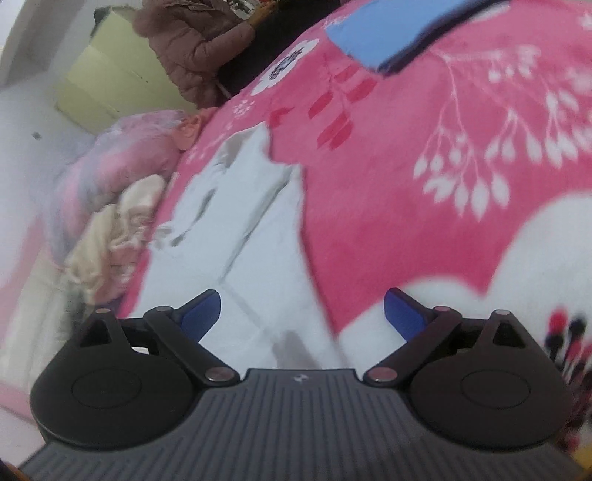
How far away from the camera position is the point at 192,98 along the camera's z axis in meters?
0.95

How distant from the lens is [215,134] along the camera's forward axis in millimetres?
696

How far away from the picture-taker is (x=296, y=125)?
37.5cm

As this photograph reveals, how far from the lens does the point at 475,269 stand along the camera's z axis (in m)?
0.12

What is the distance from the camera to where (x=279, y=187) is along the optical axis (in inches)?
11.33

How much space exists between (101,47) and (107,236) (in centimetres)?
199.2

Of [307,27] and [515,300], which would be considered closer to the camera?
[515,300]

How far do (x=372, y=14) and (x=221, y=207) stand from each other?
422mm

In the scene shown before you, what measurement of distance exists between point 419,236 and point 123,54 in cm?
245.8

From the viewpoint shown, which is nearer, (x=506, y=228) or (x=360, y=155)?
(x=506, y=228)

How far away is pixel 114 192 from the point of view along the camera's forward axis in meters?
0.78

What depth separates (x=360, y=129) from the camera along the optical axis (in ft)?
0.84

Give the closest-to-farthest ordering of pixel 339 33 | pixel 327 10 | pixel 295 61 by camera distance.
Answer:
pixel 339 33 < pixel 295 61 < pixel 327 10

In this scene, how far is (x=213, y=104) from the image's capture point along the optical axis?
3.104 feet

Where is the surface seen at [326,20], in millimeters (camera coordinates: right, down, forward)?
(78, -651, 678)

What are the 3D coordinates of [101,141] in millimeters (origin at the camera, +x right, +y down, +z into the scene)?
(-890, -393, 947)

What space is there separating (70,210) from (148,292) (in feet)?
2.44

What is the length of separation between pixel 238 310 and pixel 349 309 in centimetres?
10.4

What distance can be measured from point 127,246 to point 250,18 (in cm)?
85.0

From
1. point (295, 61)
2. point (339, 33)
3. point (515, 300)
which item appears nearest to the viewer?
point (515, 300)

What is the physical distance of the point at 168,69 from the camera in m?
0.86

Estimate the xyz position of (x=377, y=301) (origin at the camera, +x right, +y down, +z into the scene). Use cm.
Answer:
(4.2, 4.0, 14.7)

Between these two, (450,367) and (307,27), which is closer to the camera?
(450,367)
